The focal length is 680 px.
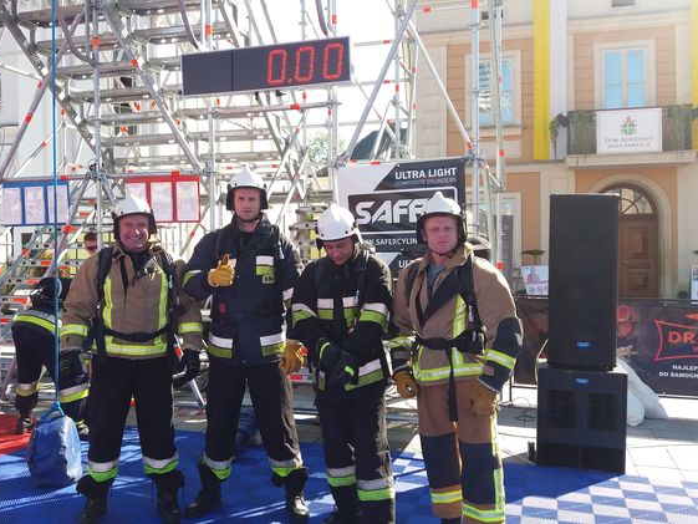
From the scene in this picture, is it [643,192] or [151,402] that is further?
[643,192]

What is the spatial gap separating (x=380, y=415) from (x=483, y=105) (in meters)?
14.1

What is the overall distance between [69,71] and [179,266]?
15.7 ft

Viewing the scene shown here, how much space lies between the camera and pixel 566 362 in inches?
214

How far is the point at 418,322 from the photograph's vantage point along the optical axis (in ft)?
12.8

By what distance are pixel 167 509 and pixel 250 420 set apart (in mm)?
1754

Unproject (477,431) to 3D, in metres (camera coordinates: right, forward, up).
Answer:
(0.68, 3.68, -0.90)

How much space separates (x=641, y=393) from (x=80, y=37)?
724cm

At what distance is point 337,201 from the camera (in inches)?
261

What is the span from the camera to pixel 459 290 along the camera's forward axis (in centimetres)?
377

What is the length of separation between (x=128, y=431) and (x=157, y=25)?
742 cm

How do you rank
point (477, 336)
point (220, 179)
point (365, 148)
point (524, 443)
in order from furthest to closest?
1. point (365, 148)
2. point (220, 179)
3. point (524, 443)
4. point (477, 336)

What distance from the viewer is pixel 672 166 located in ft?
55.1

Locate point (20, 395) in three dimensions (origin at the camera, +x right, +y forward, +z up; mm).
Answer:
(-2985, 6028, -1211)

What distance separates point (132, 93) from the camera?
7762 millimetres

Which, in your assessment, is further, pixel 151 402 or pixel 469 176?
pixel 469 176

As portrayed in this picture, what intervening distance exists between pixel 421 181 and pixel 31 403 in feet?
13.7

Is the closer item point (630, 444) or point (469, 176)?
point (630, 444)

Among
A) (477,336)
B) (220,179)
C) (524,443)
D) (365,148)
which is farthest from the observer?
(365,148)

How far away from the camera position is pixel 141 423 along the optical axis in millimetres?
4242

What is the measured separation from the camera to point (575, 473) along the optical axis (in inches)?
209

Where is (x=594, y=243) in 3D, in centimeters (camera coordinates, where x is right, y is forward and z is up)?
(188, 535, 14)

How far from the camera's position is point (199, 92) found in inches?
261
